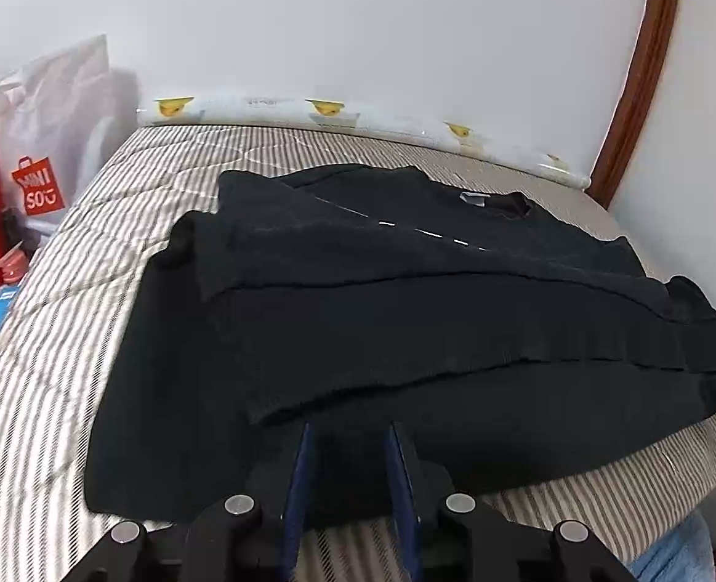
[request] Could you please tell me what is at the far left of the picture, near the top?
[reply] A white plastic bag
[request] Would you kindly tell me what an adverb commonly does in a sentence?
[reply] An adverb commonly modifies a verb, an adjective or another adverb.
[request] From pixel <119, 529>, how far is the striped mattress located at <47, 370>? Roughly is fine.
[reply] 0.15m
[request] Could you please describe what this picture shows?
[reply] A robot gripper is positioned in front of a dark garment laid out on a striped surface, with a plastic bag to the left and a long roll lying along the back.
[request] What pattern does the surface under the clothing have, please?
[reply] Thin stripes
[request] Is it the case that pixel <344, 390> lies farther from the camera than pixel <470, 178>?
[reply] no
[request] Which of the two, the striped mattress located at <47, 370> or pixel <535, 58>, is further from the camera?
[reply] pixel <535, 58>
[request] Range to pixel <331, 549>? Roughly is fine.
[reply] 0.12m
